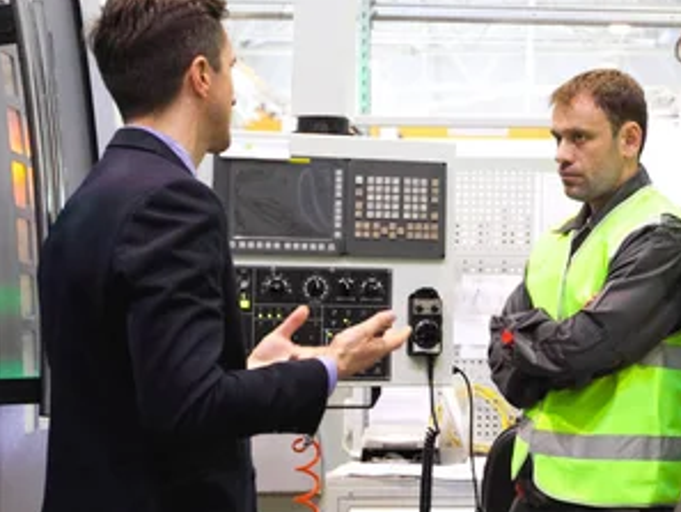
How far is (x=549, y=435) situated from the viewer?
223cm

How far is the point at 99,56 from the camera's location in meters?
1.60

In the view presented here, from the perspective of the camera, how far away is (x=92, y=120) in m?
2.39

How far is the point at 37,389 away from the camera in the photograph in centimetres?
186

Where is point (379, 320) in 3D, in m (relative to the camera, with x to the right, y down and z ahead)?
(0.06, 0.09, 1.63)

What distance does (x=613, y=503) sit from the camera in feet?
6.93

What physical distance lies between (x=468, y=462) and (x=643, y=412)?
0.98 meters

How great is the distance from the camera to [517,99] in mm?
13848

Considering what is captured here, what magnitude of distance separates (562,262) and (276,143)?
1.04 m

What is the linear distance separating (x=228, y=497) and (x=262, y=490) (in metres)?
1.74

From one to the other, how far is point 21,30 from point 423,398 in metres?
1.98

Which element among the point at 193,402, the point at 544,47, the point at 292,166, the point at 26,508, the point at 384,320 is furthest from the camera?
the point at 544,47

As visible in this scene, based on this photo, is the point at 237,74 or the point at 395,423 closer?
the point at 395,423

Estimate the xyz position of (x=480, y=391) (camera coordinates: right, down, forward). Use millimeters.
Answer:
(418, 404, 3354)

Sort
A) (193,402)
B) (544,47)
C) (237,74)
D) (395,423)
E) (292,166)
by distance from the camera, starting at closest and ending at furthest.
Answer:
(193,402), (292,166), (395,423), (237,74), (544,47)

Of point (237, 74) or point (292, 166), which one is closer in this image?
point (292, 166)

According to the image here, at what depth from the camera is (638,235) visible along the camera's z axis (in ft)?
7.25

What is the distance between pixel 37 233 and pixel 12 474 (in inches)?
16.6

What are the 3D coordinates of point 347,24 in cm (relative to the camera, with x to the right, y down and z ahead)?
(2, -61, 296)

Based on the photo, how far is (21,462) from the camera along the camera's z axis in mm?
2023

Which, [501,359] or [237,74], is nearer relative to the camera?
[501,359]

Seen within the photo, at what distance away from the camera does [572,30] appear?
12692 millimetres

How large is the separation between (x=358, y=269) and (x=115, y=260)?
4.76 feet
